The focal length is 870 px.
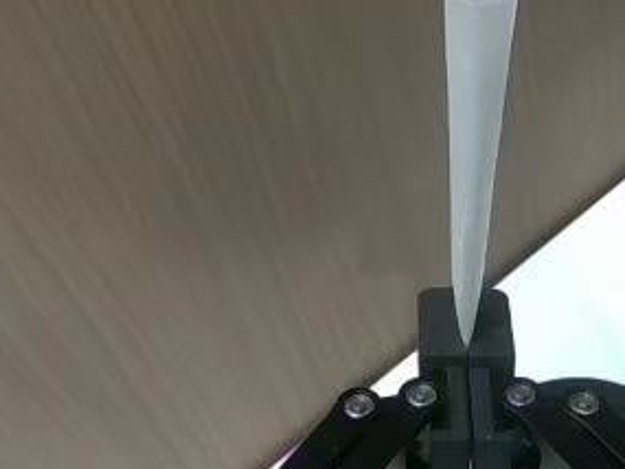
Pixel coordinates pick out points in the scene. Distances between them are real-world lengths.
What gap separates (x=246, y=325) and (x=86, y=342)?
7.4cm

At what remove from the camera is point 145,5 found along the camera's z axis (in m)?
0.30

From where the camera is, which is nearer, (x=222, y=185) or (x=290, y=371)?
(x=222, y=185)

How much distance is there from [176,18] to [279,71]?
5.2 centimetres

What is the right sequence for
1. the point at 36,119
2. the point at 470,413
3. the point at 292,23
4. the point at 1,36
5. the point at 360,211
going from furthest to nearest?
the point at 360,211
the point at 292,23
the point at 36,119
the point at 1,36
the point at 470,413

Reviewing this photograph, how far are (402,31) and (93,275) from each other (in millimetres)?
161

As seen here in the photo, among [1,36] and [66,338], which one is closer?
[1,36]

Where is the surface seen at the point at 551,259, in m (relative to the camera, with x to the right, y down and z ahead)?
(0.137, 0.015, 0.490)

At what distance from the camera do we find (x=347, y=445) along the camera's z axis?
0.16 m

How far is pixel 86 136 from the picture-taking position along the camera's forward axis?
0.31m

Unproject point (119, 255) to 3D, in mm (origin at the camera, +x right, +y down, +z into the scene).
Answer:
(-73, 7, 347)

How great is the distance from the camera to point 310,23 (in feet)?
1.12

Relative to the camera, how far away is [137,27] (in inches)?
11.95

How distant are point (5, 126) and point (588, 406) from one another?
8.56 inches

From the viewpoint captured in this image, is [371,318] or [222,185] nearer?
[222,185]

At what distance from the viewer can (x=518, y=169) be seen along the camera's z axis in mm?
462

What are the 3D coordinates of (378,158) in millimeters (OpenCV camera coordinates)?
(31, -35, 400)

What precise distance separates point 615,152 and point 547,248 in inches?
2.97

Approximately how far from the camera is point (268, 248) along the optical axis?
1.275ft

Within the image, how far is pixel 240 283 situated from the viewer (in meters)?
0.39

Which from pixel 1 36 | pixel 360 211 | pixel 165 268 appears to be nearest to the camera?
pixel 1 36

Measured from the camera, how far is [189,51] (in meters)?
0.32

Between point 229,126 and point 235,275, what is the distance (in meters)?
0.07
